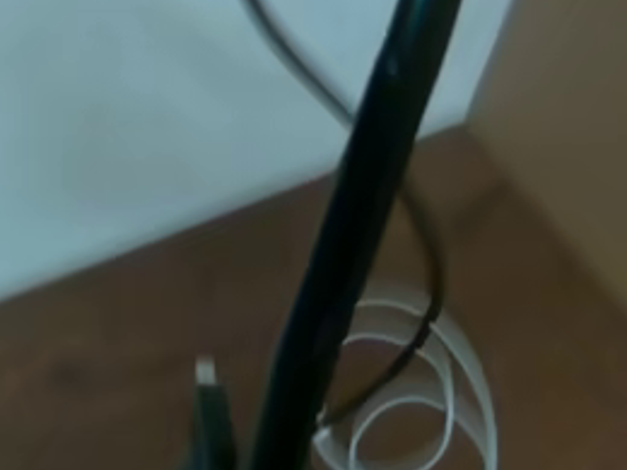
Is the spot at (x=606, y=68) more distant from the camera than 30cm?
Yep

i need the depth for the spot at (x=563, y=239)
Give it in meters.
It's 0.635m away.

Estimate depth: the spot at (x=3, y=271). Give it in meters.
Looks like 0.515m.

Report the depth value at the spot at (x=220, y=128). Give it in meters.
0.526m or so.

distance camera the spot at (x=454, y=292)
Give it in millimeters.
That's 595mm.

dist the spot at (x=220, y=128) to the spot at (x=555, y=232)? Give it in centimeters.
They're about 28.4cm apart.

